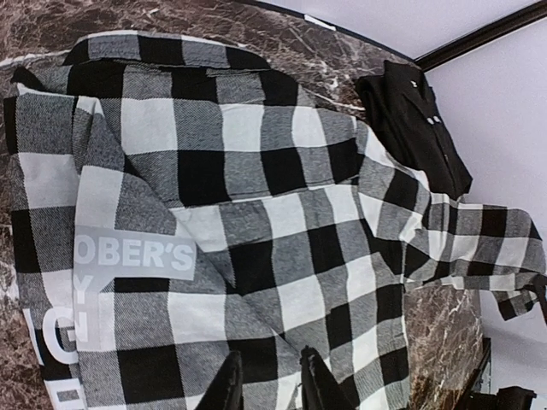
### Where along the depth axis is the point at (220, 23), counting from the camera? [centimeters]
The camera is 25.2 centimeters from the point at (220, 23).

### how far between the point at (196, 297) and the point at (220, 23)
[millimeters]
The distance is about 252 millimeters.

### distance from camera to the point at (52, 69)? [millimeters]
148 millimeters or so.

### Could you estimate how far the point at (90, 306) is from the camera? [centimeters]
Its depth is about 13.7 centimeters.

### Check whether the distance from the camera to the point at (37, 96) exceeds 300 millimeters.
no

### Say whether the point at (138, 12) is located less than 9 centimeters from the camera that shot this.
no

